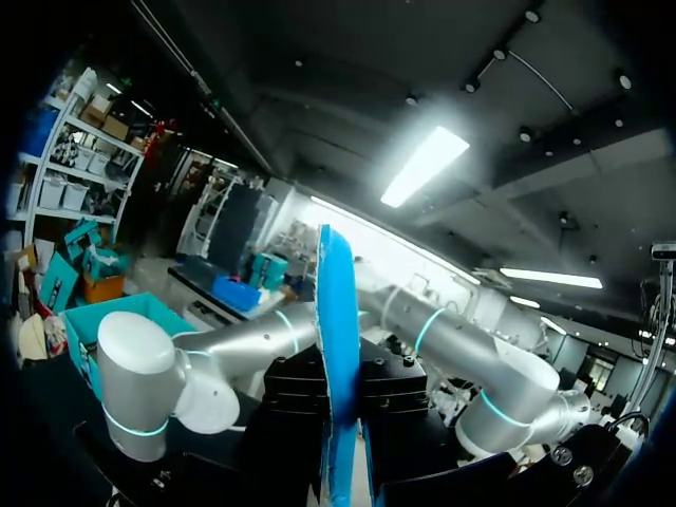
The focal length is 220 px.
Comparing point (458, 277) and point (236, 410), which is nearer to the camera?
point (236, 410)

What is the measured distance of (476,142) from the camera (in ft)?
7.07

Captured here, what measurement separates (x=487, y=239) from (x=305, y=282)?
14.988 feet

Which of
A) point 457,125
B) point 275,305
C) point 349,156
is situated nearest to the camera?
point 275,305

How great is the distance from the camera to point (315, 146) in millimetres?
4616

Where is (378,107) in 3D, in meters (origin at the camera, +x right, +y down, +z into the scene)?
(0.398, -2.021, 2.388)

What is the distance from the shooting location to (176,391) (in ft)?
0.49

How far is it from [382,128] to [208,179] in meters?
3.62

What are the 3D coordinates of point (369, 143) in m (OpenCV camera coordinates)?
(0.374, -2.119, 3.573)

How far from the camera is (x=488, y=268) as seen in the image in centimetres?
545.1

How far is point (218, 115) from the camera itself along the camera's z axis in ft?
9.15

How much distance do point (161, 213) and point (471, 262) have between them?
7857 mm

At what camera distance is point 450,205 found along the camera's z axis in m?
3.82

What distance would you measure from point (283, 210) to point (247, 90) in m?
4.07

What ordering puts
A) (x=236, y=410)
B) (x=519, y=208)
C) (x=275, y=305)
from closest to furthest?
1. (x=236, y=410)
2. (x=275, y=305)
3. (x=519, y=208)

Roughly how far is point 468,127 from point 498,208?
1.77 m

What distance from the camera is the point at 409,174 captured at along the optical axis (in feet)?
7.73

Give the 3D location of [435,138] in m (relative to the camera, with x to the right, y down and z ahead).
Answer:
(0.700, -0.984, 1.491)

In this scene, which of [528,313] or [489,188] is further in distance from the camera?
[528,313]

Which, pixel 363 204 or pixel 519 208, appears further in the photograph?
pixel 363 204

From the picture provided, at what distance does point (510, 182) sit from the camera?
2.06 meters

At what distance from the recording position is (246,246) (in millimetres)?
1694

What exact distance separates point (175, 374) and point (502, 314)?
8.29m
